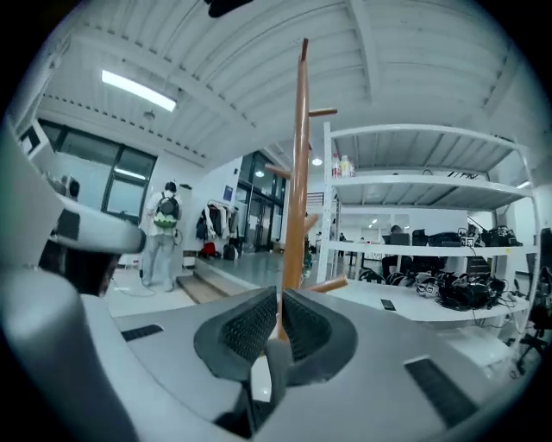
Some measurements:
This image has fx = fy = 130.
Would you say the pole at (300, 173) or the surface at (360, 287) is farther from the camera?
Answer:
the surface at (360, 287)
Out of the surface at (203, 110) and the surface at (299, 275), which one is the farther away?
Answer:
the surface at (203, 110)
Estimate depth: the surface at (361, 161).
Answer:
43.1in
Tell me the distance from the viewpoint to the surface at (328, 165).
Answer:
32.3in
